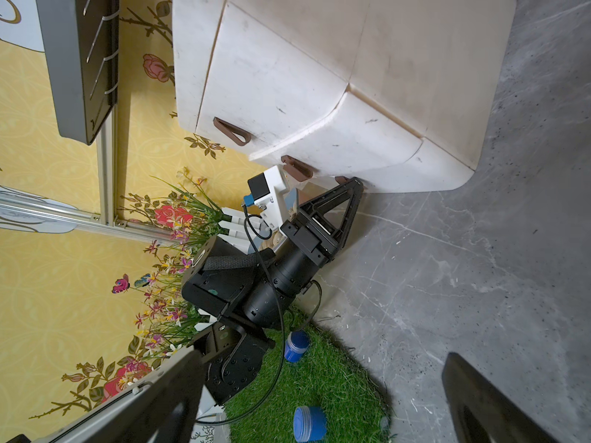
* **the white drawer chest at 340,76 camera depth:** 151 mm
* **the white drawer chest at 340,76 to the spot at 492,362 dist:** 221 mm
* **camera-nearest of the spot at 272,223 and the spot at 191,59:** the spot at 191,59
* **distance from the spot at 529,76 to the spot at 572,190:** 111 mm
* **farther-by the spot at 340,319 vs the spot at 529,76:** 126 mm
* **proximity winner the spot at 191,102 vs the spot at 492,362:** the spot at 492,362
